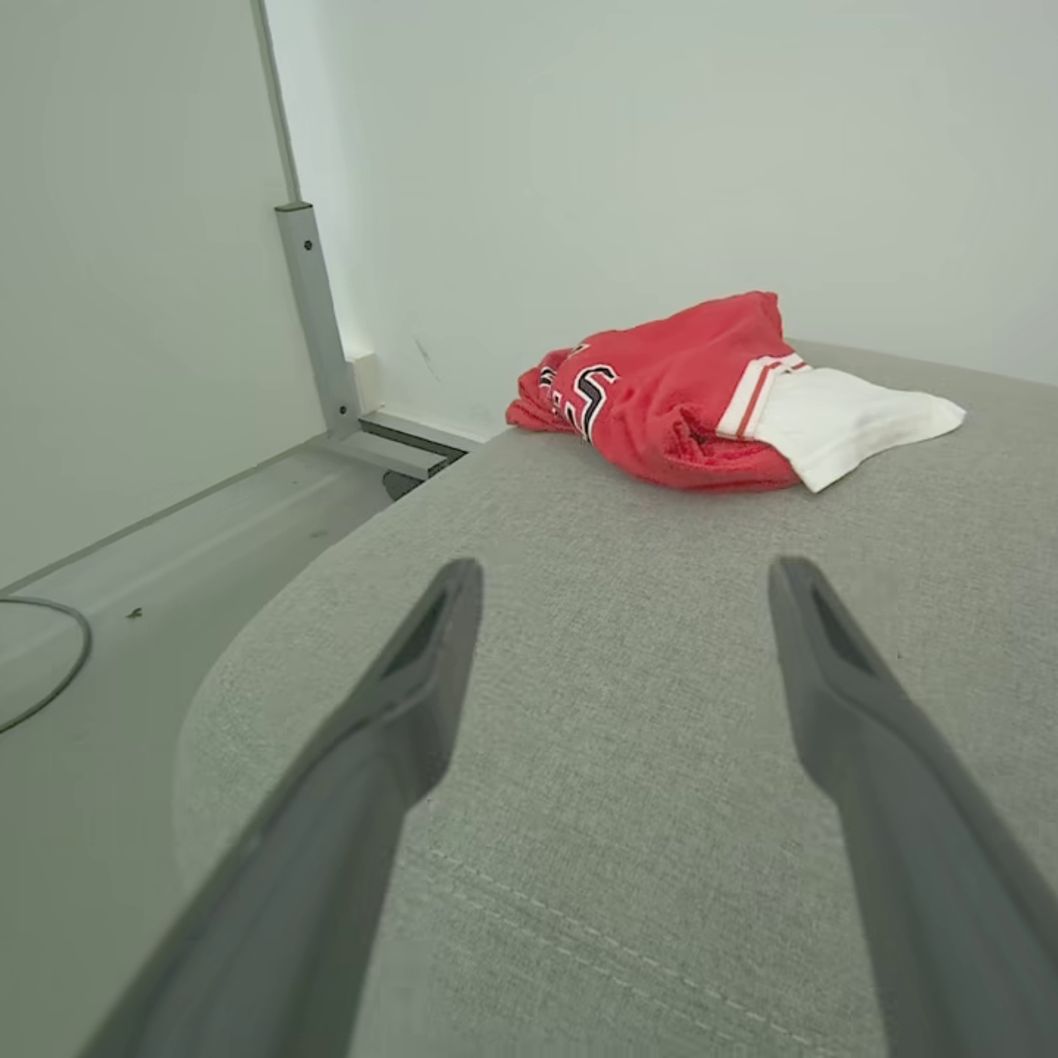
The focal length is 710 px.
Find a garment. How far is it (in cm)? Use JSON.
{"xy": [691, 394], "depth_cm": 35.2}
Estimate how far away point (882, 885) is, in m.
0.07
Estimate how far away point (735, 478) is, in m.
0.33
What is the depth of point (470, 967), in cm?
20.8
